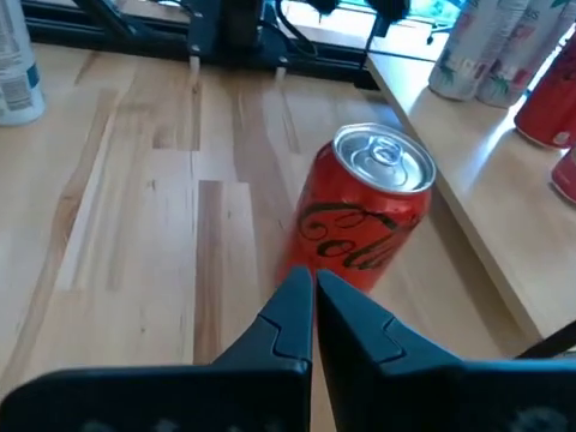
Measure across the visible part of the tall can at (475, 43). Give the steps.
Physical size ≈ 5.4 cm
Edges: (452, 31), (497, 54)
Size in pixels = sqrt((497 - 452)^2 + (54 - 31)^2) = 51 px
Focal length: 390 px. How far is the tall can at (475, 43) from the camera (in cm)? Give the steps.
Depth = focal length * physical size / size in pixels = 390 * 5.4 / 51 = 41.3 cm
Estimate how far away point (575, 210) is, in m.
0.34
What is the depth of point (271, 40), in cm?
50.8
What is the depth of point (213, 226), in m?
0.31
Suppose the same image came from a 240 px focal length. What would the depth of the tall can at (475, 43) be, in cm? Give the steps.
Depth = focal length * physical size / size in pixels = 240 * 5.4 / 51 = 25.4 cm
